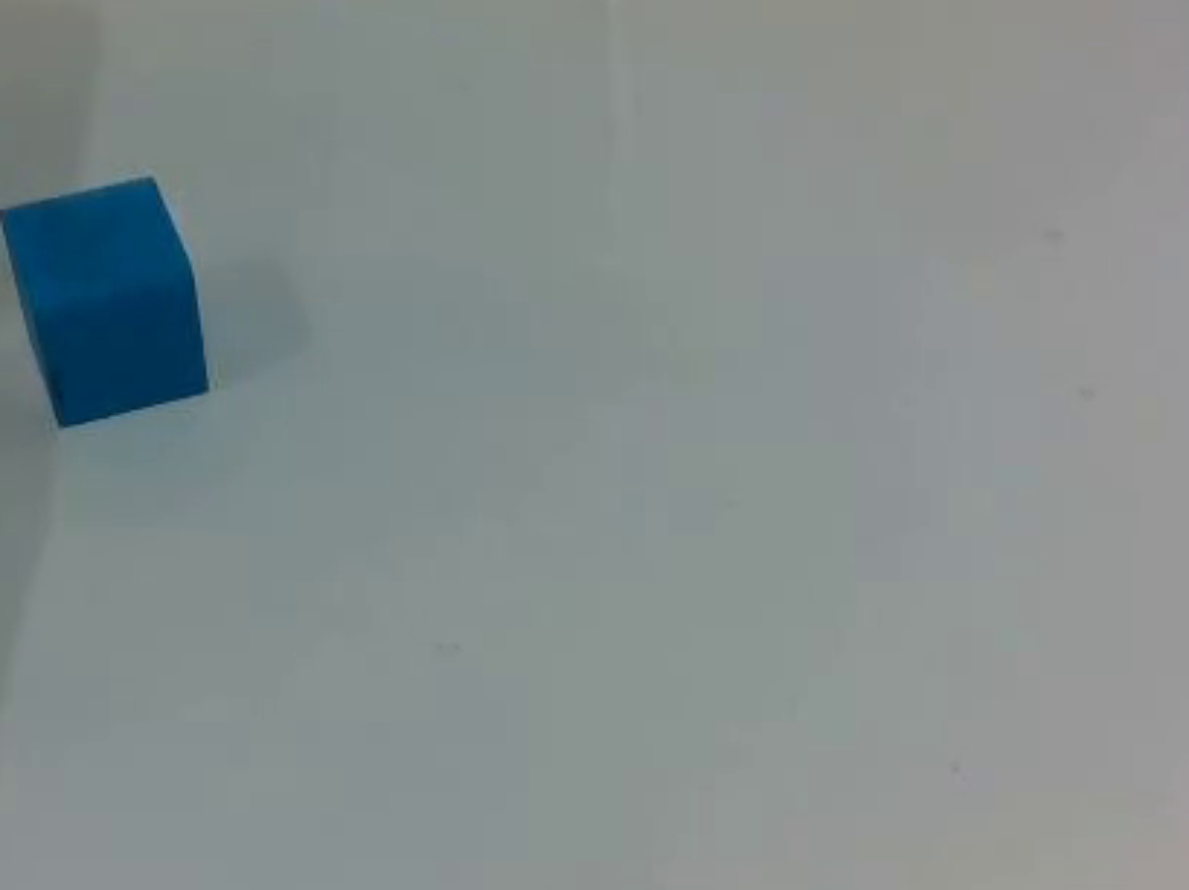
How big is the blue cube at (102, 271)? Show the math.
Physical size ≈ 6.7 cm
Opposite edges: (83, 193), (135, 407)
Size in pixels = √((135 − 83)² + (407 − 193)²) = 220 px
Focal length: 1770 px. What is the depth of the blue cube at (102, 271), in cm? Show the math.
Distance = focal length × physical size ÷ size in pixels = 1770 × 6.7 ÷ 220 = 53.9 cm
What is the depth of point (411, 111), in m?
0.646
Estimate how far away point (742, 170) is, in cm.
61.7
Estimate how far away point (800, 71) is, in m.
0.653
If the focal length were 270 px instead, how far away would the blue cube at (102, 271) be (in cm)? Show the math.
Distance = focal length × physical size ÷ size in pixels = 270 × 6.7 ÷ 220 = 8.2 cm
